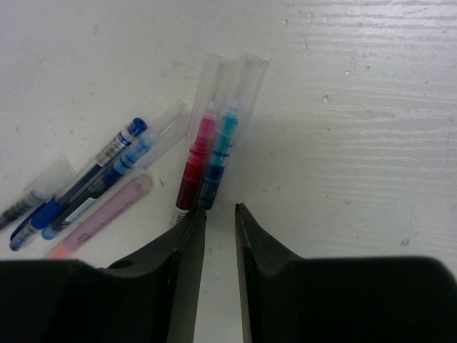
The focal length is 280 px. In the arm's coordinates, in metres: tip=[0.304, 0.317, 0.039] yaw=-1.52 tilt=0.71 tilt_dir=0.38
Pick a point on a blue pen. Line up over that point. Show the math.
Blue pen: at (41, 218)
Where the gripper would land: (225, 204)
Error right in the image ≈ -0.127 m
Error up in the image ≈ -0.016 m
Image right, in the arm's axes = (cos(yaw), sin(yaw)) = (cos(-1.52), sin(-1.52)) = (0.051, -0.999)
Image up, in the arm's axes = (-sin(yaw), cos(yaw)) = (0.999, 0.051)
Move = error right × image right + error up × image up = -0.127 × (0.051, -0.999) + (-0.016) × (0.999, 0.051) = (-0.022, 0.126) m
New position = tip + move = (0.304, 0.317) + (-0.022, 0.126) = (0.282, 0.443) m
Length of the move = √((-0.022)² + 0.126²) = 0.128 m
Lined up before moving (within 0.02 m)? 0.128 ≥ 0.02, so no
